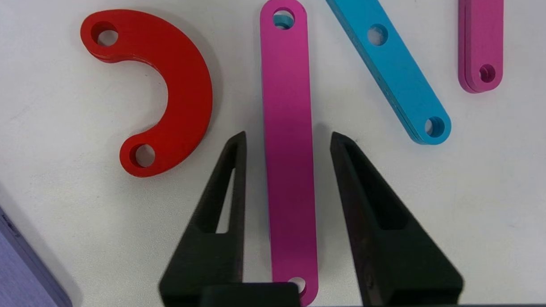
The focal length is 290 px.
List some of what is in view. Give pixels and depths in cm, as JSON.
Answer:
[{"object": "purple bar", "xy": [17, 262], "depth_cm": 10.9}, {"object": "red C-curve", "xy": [173, 93], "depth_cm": 11.7}, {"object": "blue bar", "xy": [390, 66], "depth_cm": 13.1}, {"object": "long pink bar", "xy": [288, 141], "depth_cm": 12.1}]

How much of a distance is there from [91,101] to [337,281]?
13.5 centimetres

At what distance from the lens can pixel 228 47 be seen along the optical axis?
0.416 feet

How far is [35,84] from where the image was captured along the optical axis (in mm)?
116

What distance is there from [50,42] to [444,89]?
0.179 meters

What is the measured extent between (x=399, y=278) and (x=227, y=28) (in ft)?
0.377

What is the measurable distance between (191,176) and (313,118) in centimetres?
6.1

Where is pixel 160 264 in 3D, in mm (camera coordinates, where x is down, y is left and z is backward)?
(48, 49, -123)

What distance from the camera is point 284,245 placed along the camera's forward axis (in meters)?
0.121

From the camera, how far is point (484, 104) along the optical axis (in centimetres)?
14.6

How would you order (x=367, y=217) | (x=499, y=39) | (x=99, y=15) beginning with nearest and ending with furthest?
1. (x=367, y=217)
2. (x=99, y=15)
3. (x=499, y=39)

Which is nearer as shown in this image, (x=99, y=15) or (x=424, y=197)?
(x=99, y=15)

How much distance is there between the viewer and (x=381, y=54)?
130mm

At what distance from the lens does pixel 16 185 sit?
11.5 cm

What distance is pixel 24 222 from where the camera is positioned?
0.115 m

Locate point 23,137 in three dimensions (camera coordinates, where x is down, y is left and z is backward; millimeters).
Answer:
(-7, 102, -115)

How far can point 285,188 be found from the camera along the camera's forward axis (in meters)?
0.121
